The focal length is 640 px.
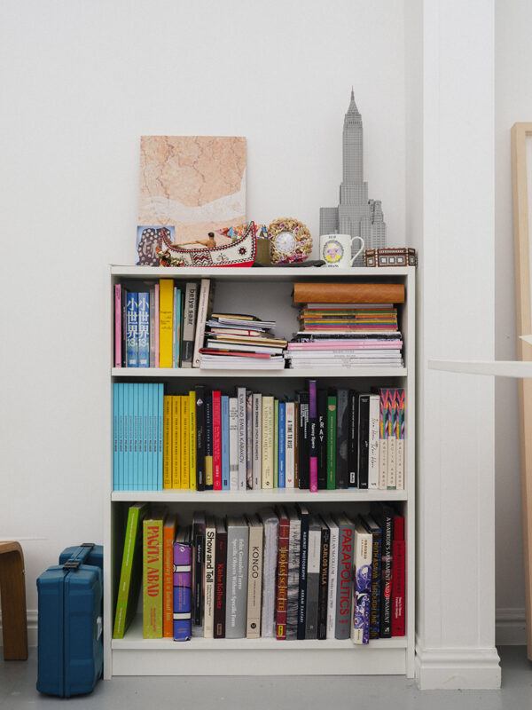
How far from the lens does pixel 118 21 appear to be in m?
2.22

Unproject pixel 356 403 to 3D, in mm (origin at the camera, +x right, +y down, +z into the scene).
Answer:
(283, 151, 1989)

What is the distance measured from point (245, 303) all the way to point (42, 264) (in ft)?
2.35

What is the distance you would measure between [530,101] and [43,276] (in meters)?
1.81

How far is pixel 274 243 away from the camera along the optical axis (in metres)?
2.04

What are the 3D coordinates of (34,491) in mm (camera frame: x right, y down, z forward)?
(-805, 473, 2219)

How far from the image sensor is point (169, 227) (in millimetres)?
2156

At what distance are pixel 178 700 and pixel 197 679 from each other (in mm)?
136

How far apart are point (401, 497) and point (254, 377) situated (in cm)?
63

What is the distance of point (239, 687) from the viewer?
1900mm

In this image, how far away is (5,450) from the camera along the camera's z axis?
222 cm

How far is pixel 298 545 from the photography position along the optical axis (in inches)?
77.0

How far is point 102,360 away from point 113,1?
125 centimetres

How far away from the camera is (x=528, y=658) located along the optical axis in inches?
80.4

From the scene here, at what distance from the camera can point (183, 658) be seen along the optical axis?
1977 mm

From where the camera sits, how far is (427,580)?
1936 mm

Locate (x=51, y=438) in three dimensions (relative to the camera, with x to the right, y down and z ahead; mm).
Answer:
(-745, 291, 2221)

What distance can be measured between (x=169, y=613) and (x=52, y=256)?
124cm
